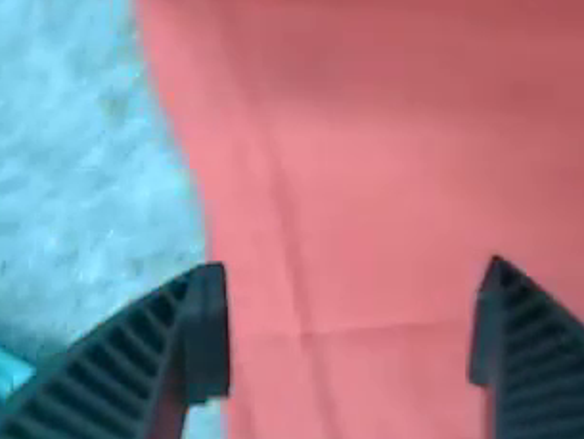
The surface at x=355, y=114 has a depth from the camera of 0.19 m.
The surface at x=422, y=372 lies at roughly 0.21 m from the camera.
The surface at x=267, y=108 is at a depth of 0.19 m.
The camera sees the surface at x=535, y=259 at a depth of 0.20 m.
